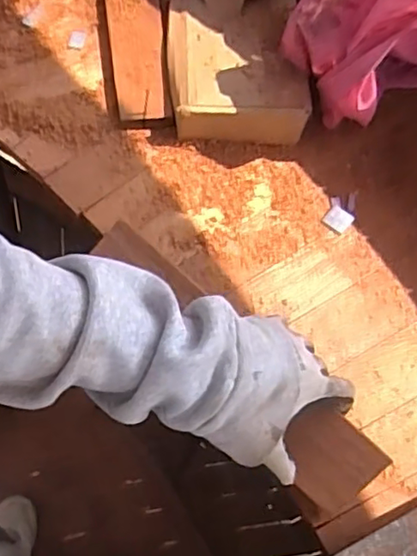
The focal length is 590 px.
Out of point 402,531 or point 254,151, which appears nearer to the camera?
point 402,531

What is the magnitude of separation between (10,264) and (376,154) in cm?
44.0

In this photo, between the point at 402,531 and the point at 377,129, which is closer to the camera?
the point at 402,531

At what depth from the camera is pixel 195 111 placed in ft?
1.982

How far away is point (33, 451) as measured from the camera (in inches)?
48.33

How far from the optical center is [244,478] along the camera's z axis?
1.242 metres

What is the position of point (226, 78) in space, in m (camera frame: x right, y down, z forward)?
(0.012, -0.188, 0.637)

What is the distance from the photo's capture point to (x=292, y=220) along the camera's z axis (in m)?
0.603

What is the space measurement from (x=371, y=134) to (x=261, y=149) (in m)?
0.121

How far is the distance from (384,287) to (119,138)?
29.6 centimetres

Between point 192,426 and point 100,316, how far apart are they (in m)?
0.106

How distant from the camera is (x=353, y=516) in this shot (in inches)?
18.15

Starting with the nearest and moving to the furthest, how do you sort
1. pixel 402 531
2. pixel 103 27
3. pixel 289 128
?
1. pixel 402 531
2. pixel 289 128
3. pixel 103 27

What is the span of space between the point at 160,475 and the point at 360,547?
2.877 ft

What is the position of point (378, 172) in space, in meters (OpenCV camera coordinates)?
(0.167, -0.098, 0.650)

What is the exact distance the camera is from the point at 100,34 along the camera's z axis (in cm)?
69.4

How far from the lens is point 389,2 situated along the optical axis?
0.544 meters

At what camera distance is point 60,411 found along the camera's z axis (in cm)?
125.9

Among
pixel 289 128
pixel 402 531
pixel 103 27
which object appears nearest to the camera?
pixel 402 531

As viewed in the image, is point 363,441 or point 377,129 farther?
point 377,129

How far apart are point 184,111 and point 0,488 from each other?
3.128 ft

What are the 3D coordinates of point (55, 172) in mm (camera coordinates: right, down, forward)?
(-152, -98, 589)

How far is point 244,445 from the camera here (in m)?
0.410
